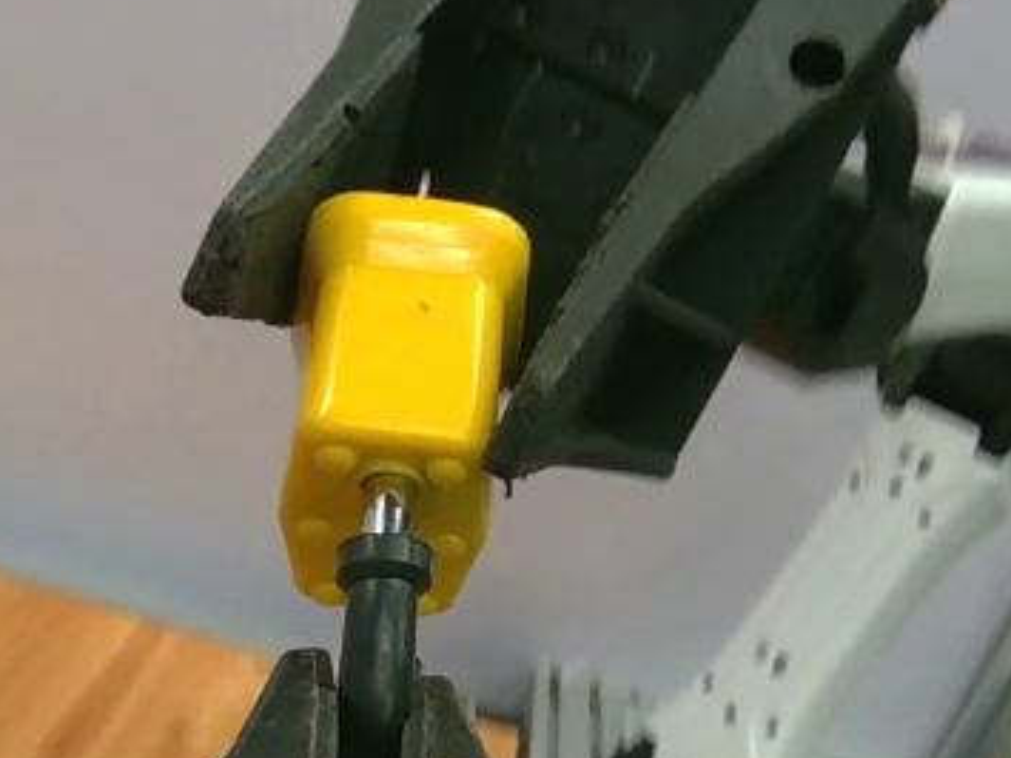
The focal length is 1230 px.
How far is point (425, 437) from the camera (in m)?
0.134
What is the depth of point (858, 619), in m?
0.511
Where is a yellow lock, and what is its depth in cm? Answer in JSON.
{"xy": [411, 283], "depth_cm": 14.2}
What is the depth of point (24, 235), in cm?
80.7
